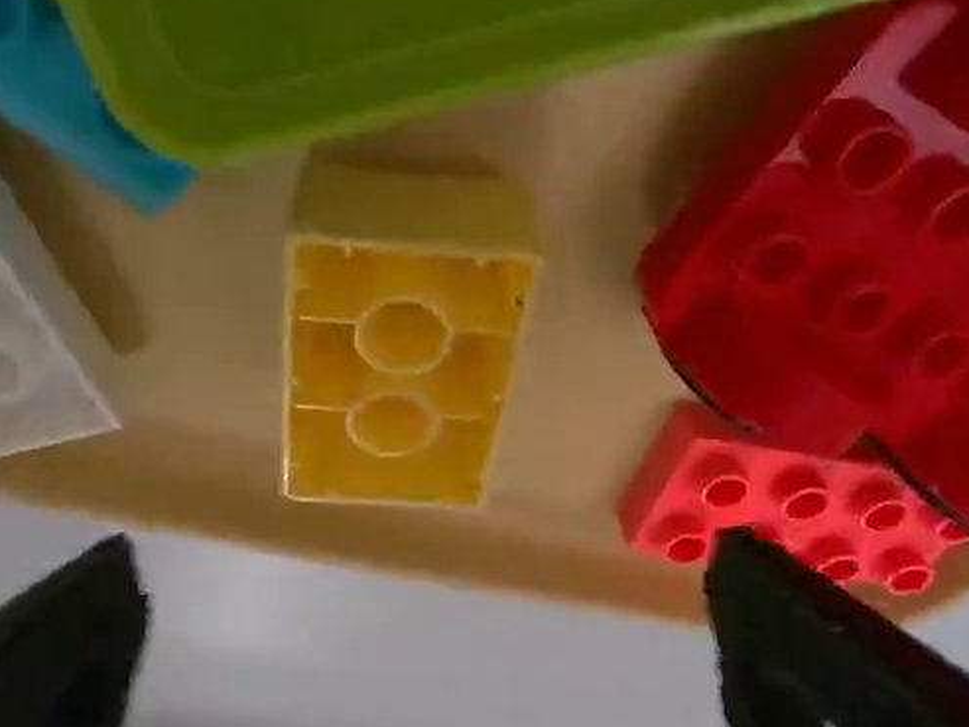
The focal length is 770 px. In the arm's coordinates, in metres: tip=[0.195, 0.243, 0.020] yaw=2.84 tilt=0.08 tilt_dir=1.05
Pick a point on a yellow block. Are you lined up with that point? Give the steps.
Yellow block: pixel (396, 375)
Spot straight below the gripper: (430, 450)
Error right in the image: about -0.005 m
Error up in the image: about 0.013 m
Image right, in the arm's axes = (cos(yaw), sin(yaw)) = (cos(2.84), sin(2.84)) = (-0.955, 0.297)
Image up, in the arm's axes = (-sin(yaw), cos(yaw)) = (-0.297, -0.955)
Move = error right * image right + error up * image up = -0.005 * (-0.955, 0.297) + 0.013 * (-0.297, -0.955) = (0.001, -0.014) m
Target = tip + move = (0.195, 0.243) + (0.001, -0.014) = (0.196, 0.229) m
Distance to move = sqrt(0.001^2 + (-0.014)^2) = 0.014 m
Lined up (within 0.02 m)? 0.014 < 0.02, so yes
